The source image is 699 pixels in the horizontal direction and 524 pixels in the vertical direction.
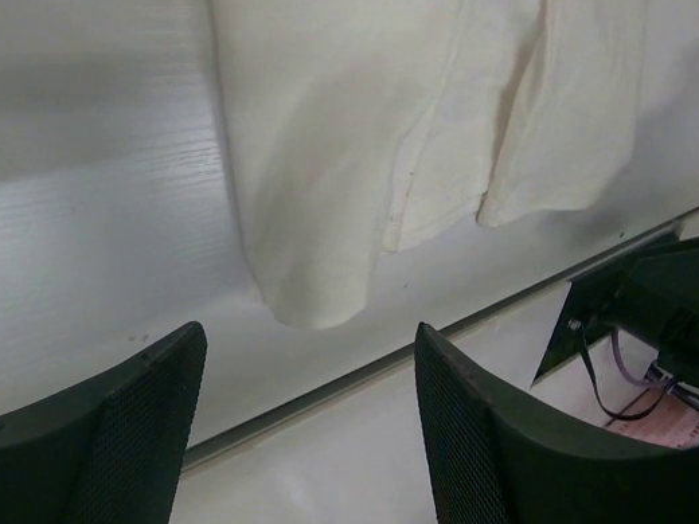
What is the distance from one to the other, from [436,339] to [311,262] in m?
0.10

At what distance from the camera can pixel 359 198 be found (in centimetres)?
21.8

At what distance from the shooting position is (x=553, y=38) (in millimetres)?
273

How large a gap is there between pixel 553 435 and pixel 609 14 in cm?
30.0

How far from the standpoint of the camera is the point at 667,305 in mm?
473

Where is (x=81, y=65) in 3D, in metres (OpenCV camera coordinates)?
(-0.084, -0.061, 0.161)

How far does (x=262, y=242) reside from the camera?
236mm

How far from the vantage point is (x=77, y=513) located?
0.241ft

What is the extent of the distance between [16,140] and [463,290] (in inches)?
11.15

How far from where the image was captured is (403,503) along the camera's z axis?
0.47m

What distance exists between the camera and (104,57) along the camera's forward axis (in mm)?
164

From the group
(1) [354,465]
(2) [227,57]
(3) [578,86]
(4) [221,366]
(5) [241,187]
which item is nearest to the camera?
(2) [227,57]

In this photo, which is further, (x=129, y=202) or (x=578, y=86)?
(x=578, y=86)

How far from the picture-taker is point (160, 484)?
0.362 ft

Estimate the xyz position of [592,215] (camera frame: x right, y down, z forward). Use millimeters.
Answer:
(197, -38, 436)

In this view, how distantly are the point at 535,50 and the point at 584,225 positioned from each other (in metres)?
0.20

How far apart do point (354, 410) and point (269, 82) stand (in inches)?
8.54

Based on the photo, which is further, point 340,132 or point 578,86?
point 578,86

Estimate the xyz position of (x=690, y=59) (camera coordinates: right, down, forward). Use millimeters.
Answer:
(258, -153, 409)

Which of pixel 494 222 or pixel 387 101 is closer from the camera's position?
pixel 387 101

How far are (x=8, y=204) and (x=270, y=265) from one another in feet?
0.35

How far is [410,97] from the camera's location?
231mm

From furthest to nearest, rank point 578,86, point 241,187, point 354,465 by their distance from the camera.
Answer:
point 354,465, point 578,86, point 241,187
